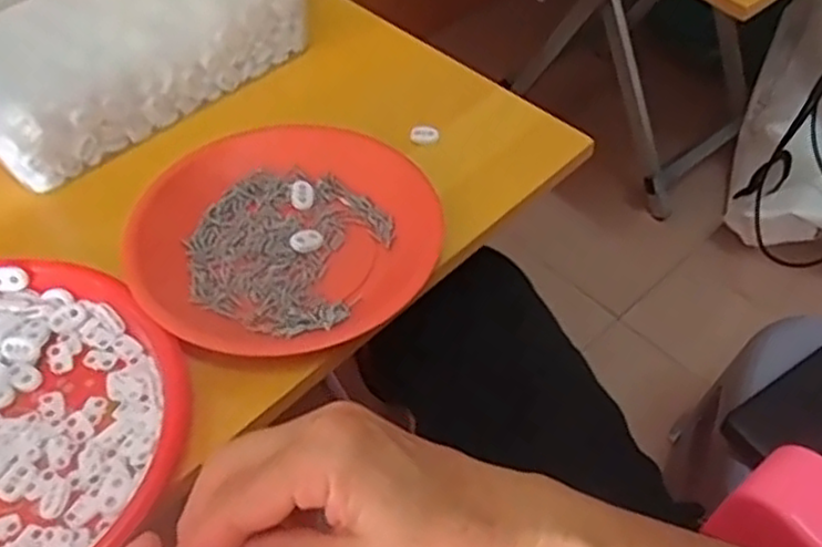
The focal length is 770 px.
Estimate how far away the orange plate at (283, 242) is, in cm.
51.2
